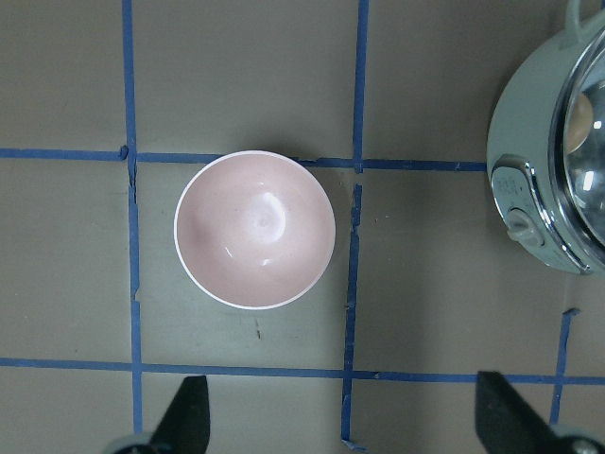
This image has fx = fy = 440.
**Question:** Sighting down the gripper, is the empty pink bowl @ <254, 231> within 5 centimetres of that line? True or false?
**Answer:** False

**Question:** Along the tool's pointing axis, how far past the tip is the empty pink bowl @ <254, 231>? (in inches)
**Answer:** Approximately 12.3 inches.

